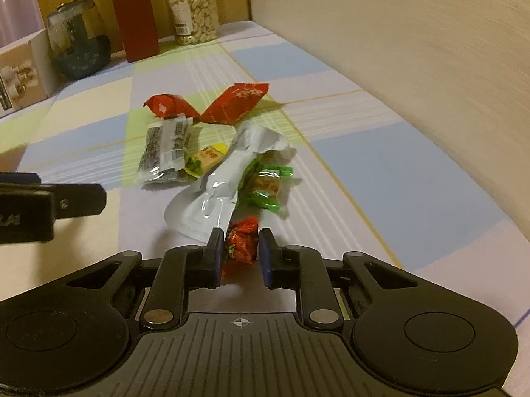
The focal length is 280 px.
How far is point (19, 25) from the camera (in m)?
1.026
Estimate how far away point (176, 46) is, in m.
0.541
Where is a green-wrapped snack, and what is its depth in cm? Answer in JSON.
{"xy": [261, 189], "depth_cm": 20.3}
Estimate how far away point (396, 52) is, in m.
0.252
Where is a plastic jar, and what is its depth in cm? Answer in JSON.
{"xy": [192, 0], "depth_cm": 48.0}
